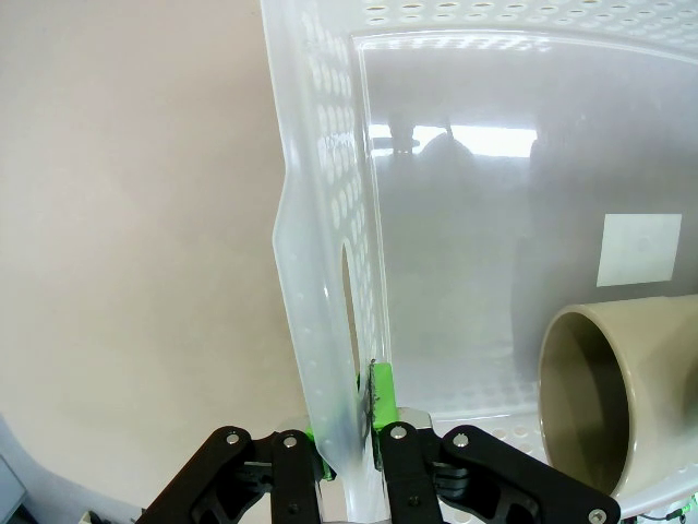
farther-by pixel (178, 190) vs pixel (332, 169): 3 inches.
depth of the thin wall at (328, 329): 4 inches.
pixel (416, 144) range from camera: 6 inches.
